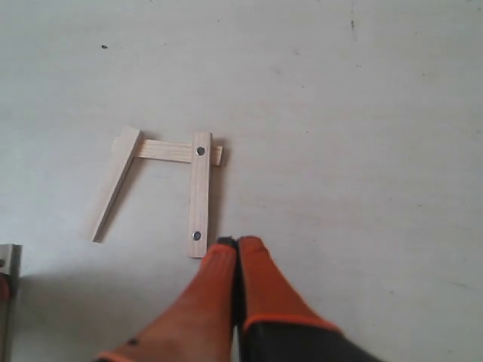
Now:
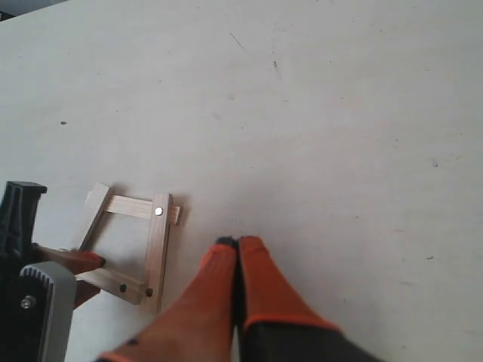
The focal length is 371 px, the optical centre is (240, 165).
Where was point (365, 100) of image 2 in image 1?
[449, 82]
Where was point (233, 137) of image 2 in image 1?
[291, 96]
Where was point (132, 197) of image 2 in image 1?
[167, 140]
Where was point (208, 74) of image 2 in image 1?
[273, 22]
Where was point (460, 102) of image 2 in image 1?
out of view
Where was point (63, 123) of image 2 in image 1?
[103, 46]
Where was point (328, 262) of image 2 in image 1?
[378, 248]
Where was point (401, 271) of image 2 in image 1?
[459, 272]
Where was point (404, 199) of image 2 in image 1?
[475, 196]
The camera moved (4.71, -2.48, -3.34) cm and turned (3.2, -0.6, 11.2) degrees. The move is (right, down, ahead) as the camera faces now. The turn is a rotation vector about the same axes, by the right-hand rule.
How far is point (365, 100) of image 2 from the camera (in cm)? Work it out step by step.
Same point in image 1: (449, 82)
Lens distortion: small
Without the rotation = (449, 82) rotated by (-3.2, 0.6, -11.2) degrees = (433, 64)
Shift in x = 433 - 365 = 68 px
Pixels from centre = 433 - 240 = 193 px
Depth = (focal length * move right - pixels from centre * move ahead) / shift = (371 * 4.71 - 193 * (-3.34)) / 68 = (1747.41 - (-644.62)) / 68 = 2392.03 / 68 = 35.2 cm
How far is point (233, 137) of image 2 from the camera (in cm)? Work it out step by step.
Same point in image 1: (291, 96)
Lens distortion: small
Without the rotation = (291, 96) rotated by (-3.2, 0.6, -11.2) degrees = (282, 108)
Shift in x = 282 - 233 = 49 px
Pixels from centre = 282 - 240 = 42 px
Depth = (focal length * move right - pixels from centre * move ahead) / shift = (371 * 4.71 - 42 * (-3.34)) / 49 = (1747.41 - (-140.28)) / 49 = 1887.69 / 49 = 38.5 cm
